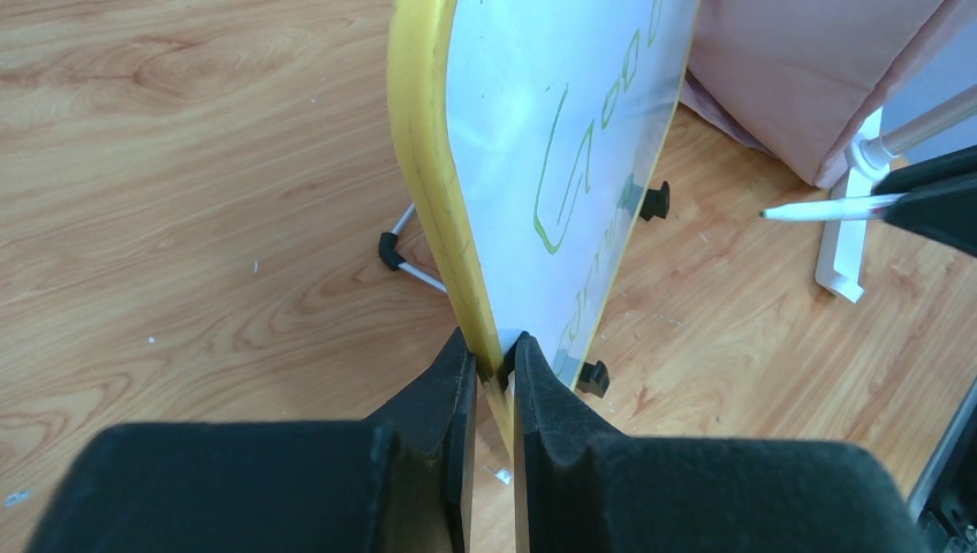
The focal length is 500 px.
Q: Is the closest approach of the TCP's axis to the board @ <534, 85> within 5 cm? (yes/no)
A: No
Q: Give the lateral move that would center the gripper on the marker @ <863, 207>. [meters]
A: 0.149 m to the right
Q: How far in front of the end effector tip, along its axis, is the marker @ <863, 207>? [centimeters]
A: 7.3 cm
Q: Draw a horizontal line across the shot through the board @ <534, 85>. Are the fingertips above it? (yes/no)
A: No
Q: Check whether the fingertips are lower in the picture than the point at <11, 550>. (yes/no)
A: No
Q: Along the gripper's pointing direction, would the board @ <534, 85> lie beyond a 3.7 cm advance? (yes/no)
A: No
